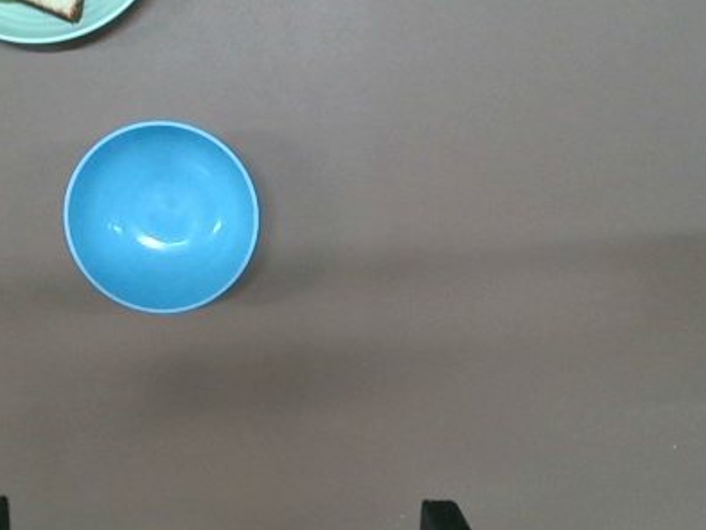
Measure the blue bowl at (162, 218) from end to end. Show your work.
True size ≈ 13.3 cm
Endpoints: (65, 216), (257, 216)
Size in the image = 257 - 65 = 192 px
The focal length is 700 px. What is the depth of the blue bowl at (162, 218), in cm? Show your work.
Distance = focal length * true size / size in the image = 700 * 13.3 / 192 = 48.5 cm
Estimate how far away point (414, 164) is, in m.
0.530
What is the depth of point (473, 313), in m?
0.552
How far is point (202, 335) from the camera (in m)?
0.552
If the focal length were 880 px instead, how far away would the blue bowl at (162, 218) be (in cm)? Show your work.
Distance = focal length * true size / size in the image = 880 * 13.3 / 192 = 61.0 cm
